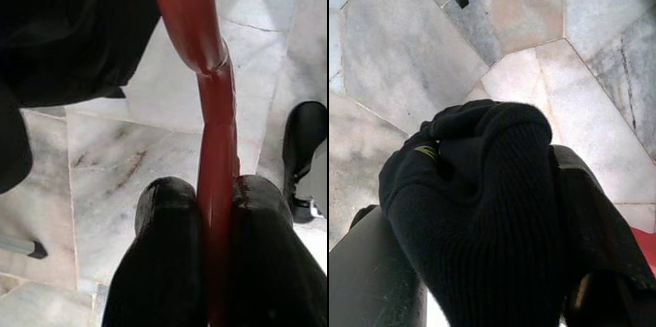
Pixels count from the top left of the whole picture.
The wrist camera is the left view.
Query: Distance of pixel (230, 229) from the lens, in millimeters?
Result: 75 millimeters
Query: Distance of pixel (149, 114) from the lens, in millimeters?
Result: 644 millimeters
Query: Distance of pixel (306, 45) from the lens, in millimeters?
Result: 573 millimeters
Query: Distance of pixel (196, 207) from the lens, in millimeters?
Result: 77 millimeters
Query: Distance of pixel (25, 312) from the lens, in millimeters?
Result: 788 millimeters
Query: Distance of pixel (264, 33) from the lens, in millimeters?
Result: 584 millimeters
